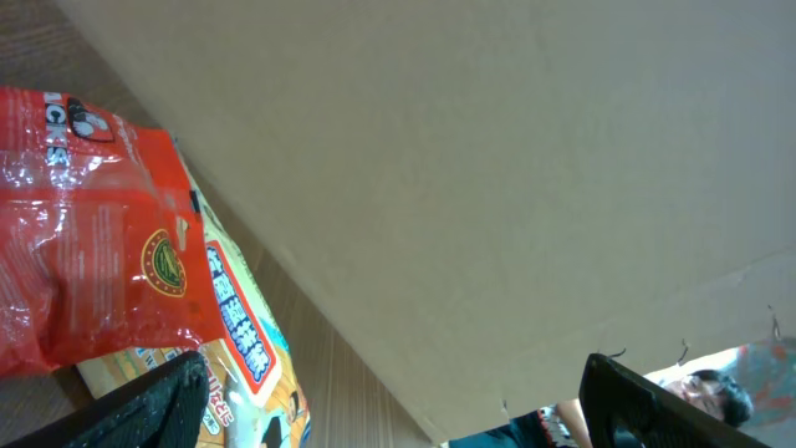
end effector approach offset of the bag at 106,284: 2.4 inches
fingertip-to-bag at 106,284 lateral offset: 4.5 inches to the left
